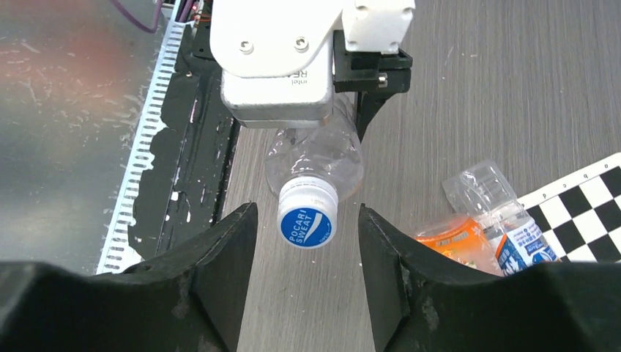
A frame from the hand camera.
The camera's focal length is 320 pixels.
Judging by the image, how wide do you think the bottle cap seen at (309, 197) is, in metres? Leave out the unit.
0.028

